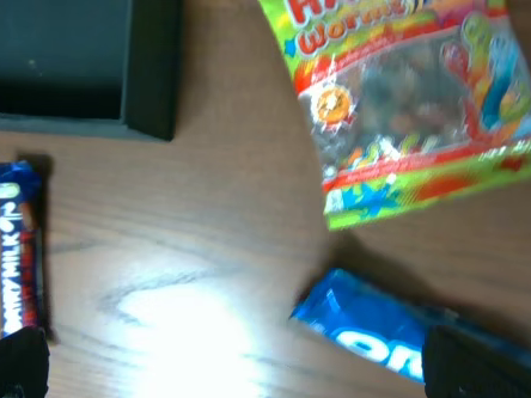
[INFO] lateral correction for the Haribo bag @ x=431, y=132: Right
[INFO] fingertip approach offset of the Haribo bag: 0.16 m
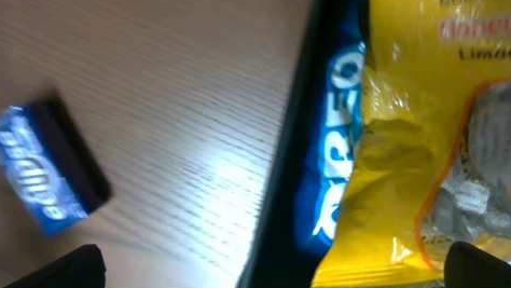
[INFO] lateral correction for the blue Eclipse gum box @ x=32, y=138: Left
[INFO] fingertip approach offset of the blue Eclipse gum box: 0.11 m
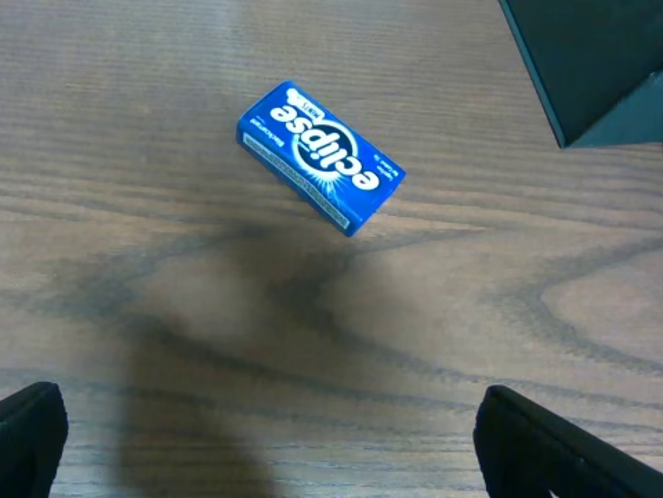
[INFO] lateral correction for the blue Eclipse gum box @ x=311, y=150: Right
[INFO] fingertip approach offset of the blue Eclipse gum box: 0.14 m
